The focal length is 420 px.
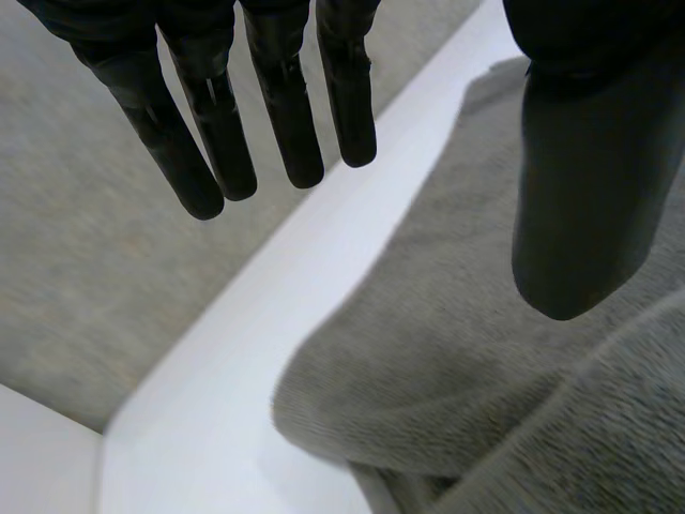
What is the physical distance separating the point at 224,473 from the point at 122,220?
16.69 inches

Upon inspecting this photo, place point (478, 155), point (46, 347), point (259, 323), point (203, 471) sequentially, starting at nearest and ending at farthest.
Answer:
1. point (203, 471)
2. point (478, 155)
3. point (259, 323)
4. point (46, 347)

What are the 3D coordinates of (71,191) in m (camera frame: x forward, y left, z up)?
(0.590, 0.386, 0.098)

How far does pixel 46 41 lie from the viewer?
550mm

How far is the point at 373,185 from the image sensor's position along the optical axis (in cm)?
57.7

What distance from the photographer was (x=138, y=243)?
642 millimetres

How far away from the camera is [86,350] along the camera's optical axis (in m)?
0.64

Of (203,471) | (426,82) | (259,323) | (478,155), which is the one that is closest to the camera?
(203,471)

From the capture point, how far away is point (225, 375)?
19.36 inches

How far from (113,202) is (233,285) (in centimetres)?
21.6

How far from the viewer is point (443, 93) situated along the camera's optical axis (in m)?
0.64

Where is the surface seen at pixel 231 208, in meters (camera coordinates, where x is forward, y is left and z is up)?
(0.696, 0.185, 0.087)

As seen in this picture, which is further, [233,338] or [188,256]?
[188,256]

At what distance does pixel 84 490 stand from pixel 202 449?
0.22 m

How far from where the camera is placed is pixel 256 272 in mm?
661

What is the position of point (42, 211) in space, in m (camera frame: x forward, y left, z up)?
(0.579, 0.419, 0.068)

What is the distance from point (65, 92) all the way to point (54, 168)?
0.10m

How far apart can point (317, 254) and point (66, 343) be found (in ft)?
1.34

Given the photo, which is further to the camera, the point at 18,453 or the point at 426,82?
the point at 426,82

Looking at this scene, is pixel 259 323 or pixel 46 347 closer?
pixel 259 323

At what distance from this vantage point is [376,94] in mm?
780

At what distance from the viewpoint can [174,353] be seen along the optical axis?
0.66 metres
